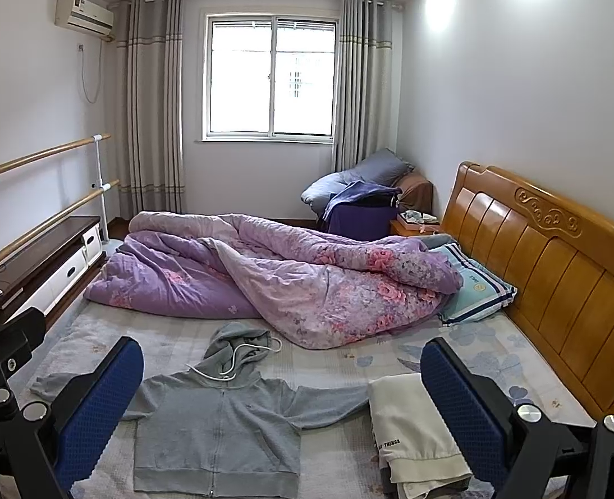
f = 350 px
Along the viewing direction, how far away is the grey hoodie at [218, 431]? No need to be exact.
about 0.8 metres
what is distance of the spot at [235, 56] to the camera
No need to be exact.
about 3.4 metres
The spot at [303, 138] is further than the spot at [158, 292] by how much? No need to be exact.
about 2.3 metres
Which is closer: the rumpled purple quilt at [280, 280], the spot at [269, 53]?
the rumpled purple quilt at [280, 280]
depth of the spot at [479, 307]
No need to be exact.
about 1.4 metres
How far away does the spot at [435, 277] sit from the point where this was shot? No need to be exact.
about 1.3 metres
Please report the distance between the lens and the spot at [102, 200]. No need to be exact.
about 2.8 metres
